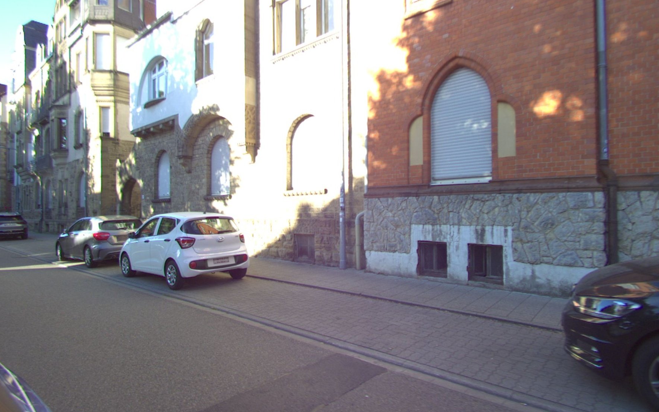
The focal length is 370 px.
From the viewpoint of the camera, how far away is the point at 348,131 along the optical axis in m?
9.15

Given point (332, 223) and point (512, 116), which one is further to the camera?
point (332, 223)

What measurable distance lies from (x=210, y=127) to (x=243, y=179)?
271cm

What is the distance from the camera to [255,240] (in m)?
11.2

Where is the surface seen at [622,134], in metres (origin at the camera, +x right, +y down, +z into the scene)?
(4.45, -1.05, 5.82)

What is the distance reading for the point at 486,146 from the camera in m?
7.05

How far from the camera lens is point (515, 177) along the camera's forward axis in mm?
6524

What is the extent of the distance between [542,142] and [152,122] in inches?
553

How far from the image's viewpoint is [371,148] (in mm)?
8419

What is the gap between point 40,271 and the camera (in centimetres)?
1022

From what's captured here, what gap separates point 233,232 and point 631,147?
702 centimetres

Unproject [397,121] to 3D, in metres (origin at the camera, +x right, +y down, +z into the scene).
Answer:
(1.45, -1.75, 7.99)

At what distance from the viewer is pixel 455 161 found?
24.3ft

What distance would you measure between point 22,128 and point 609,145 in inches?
1538

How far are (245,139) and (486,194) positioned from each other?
279 inches

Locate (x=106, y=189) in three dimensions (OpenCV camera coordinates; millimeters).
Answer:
(-12318, -907, 20148)

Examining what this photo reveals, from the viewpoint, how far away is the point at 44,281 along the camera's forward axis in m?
8.50

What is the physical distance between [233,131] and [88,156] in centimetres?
1408

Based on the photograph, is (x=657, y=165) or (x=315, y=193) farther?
(x=315, y=193)

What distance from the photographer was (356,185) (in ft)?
29.4

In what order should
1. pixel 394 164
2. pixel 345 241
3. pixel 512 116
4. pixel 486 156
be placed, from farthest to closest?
pixel 345 241
pixel 394 164
pixel 486 156
pixel 512 116

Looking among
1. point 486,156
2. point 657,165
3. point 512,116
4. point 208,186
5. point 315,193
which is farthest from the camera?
point 208,186

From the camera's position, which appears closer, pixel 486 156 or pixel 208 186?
pixel 486 156
